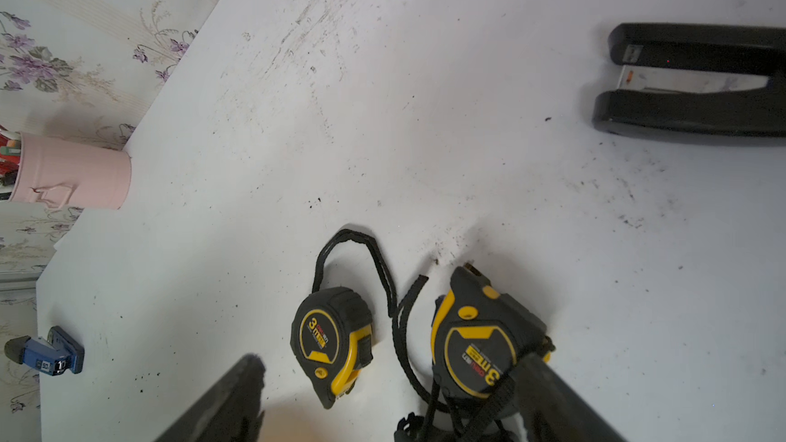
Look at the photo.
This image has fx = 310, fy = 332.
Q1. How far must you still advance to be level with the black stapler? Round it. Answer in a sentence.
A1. The approach-axis offset between the TCP and the black stapler is 0.07 metres.

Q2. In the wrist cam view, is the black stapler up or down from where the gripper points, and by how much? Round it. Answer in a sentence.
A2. In tool coordinates, the vertical delta from the gripper's pointing axis to the black stapler is 0.07 metres up.

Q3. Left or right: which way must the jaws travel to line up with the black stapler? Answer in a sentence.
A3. With respect to the fingers, the black stapler is located on the right.

